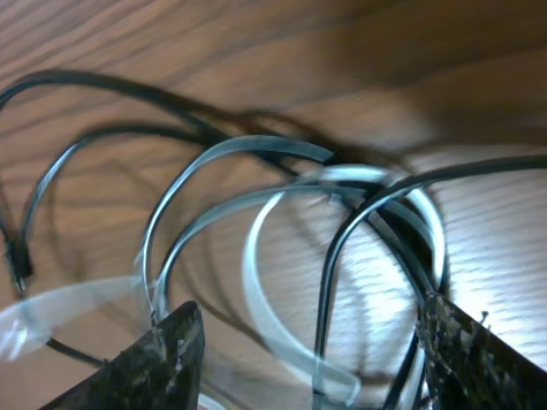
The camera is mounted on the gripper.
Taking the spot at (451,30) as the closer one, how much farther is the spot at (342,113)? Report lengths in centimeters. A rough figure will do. 2 centimetres
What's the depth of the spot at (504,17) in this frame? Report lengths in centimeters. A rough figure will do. 11 centimetres
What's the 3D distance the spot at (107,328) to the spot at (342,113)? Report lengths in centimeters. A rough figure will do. 19 centimetres
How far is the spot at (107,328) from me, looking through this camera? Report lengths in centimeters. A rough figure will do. 23 centimetres
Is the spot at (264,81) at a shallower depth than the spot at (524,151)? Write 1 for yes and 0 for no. 0
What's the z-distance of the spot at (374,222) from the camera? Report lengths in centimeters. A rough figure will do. 14 centimetres
